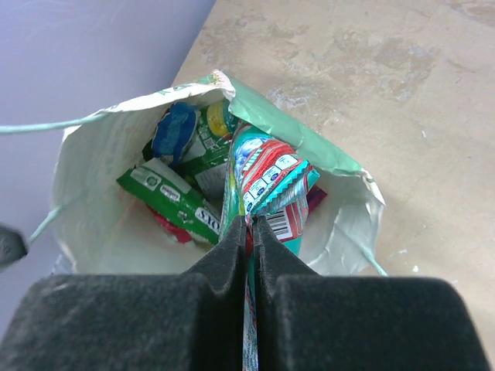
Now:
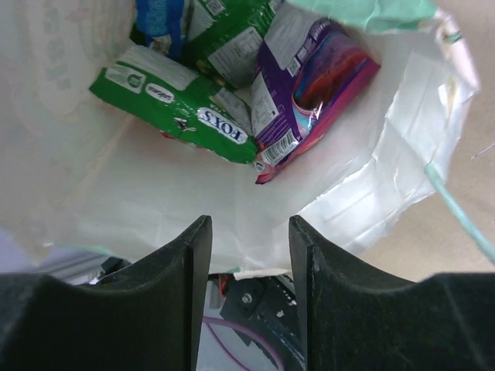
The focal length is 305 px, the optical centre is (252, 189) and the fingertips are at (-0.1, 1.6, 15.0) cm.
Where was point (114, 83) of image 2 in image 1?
[136, 180]
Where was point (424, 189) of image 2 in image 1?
[362, 263]
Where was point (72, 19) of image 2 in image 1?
[126, 131]
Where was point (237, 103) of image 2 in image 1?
[215, 210]
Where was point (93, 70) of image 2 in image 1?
[122, 167]
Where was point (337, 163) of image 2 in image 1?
[301, 254]
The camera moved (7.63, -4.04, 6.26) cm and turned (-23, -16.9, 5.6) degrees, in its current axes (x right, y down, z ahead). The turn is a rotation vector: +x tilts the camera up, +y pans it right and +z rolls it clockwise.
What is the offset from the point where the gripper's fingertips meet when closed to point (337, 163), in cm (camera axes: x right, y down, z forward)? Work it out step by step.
In image 1: (301, 254)
Lens distortion: small
With the camera's turn undone = (301, 254) rotated by (23, 16.9, -5.6) degrees = (403, 119)
Disparity in x = 403 - 337 = 66 px
Pixels from centre = 403 - 252 = 151 px
Depth = (focal length * move right - pixels from centre * move ahead) / disparity = (305 * 7.63 - 151 * 6.26) / 66 = (2327.15 - 945.26) / 66 = 1381.89 / 66 = 20.9 cm
Right of the camera = (x - centre x) * depth / focal length = (337 - 252) * 20.9 / 305 = 5.8 cm
Down from the camera = (y - centre y) * depth / focal length = (163 - 189) * 20.9 / 305 = -1.8 cm
From the fingertips = (right, down, depth) - fingertips = (5.8, -1.8, 20.9) - (-0.1, 1.6, 15.0) = (5.9, -3.4, 5.9) cm
Between the fingers? no
